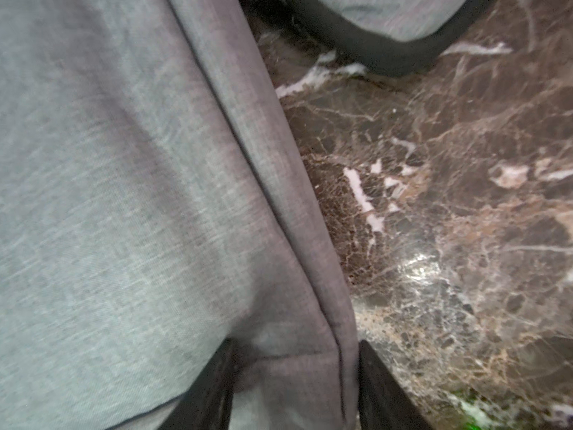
Input: In this picture, how far from the camera is pixel <53, 368> in centimetres? Round it.
Output: 9 centimeters.
Input: Estimate the distance from the camera to pixel <357, 18>. Give it in centimetres. Round it.
Output: 10 centimeters.
Input: Distance from camera: which is greater, pixel <354, 125> or pixel <83, 406>?
Output: Pixel <354, 125>.
Input: Say which is nearer to the lens: pixel <159, 213> or pixel <396, 372>.
Output: Pixel <159, 213>.
Input: What's the camera's distance to pixel <84, 128> in centimetres? Round it.
Output: 8 centimeters.
Input: If I drew a straight line from pixel <84, 128> to pixel <83, 406>, how long would it be in centimetres? Round it.
Output: 10 centimeters.
